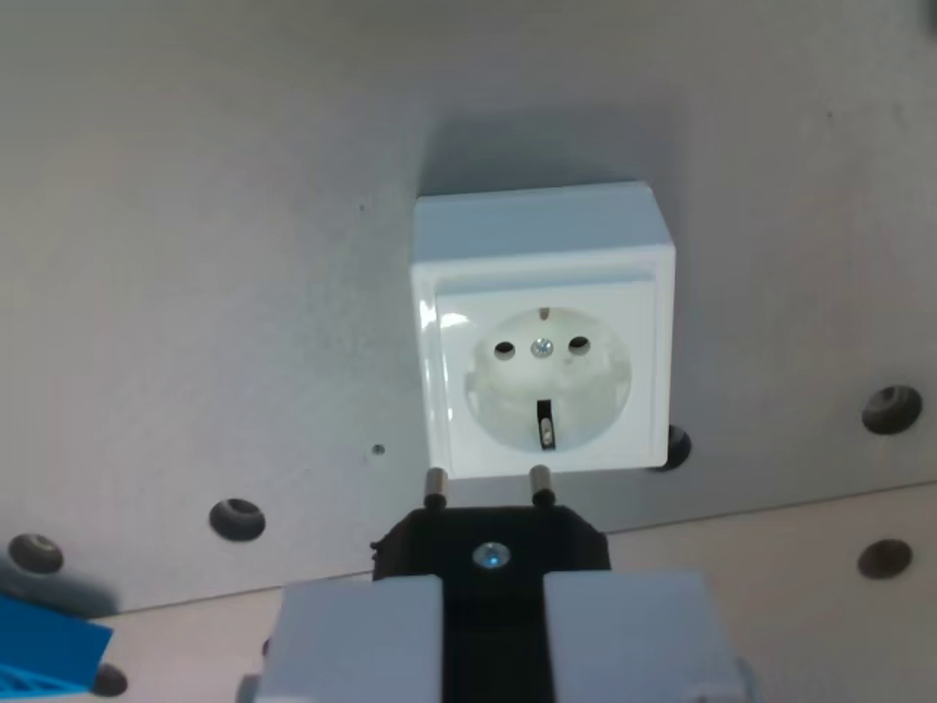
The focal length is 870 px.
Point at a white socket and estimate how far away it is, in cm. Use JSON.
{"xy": [545, 286], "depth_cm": 20.6}
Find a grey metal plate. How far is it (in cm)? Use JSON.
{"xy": [215, 164], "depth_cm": 23.6}
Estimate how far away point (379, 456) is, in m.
0.281
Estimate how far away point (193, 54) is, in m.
0.223
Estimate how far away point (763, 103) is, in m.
0.231
